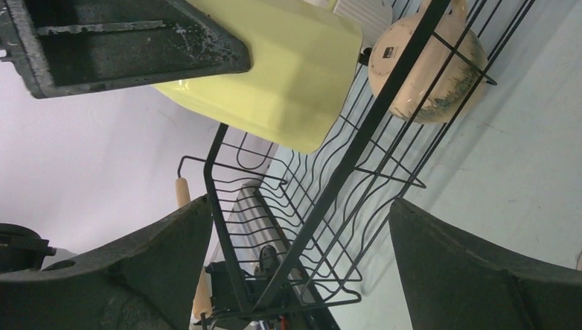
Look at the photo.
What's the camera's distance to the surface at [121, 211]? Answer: Estimated at 70 centimetres.
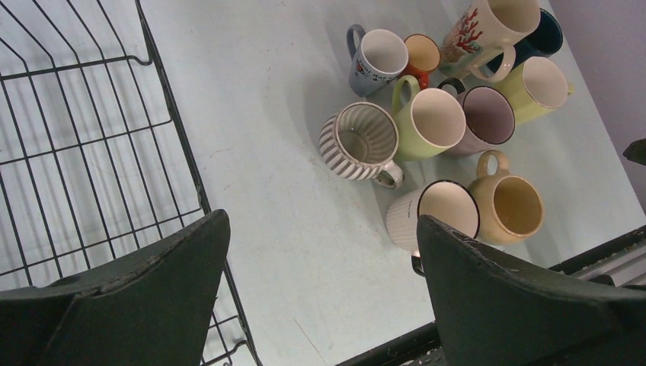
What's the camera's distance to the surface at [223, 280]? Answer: Estimated at 40 centimetres.
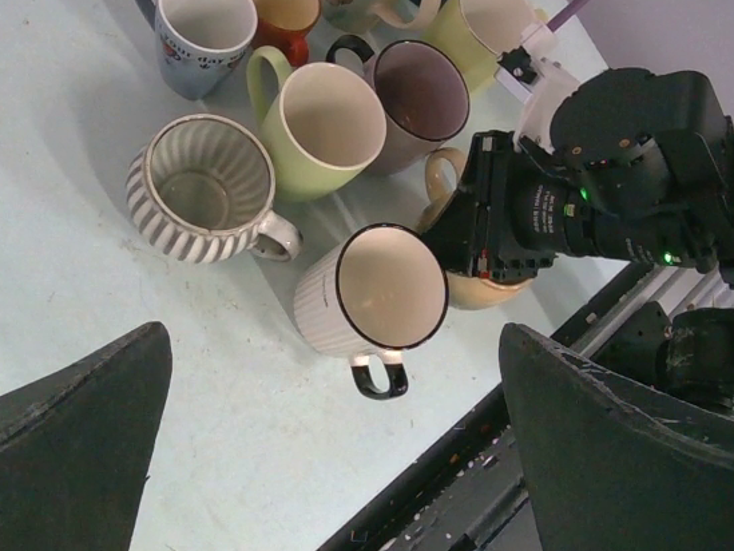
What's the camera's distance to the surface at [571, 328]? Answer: Estimated at 59 centimetres.
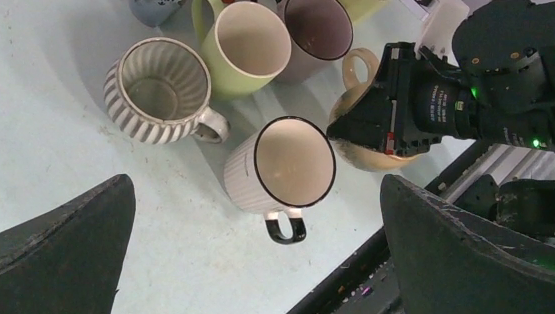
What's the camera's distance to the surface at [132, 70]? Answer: Estimated at 41 centimetres.
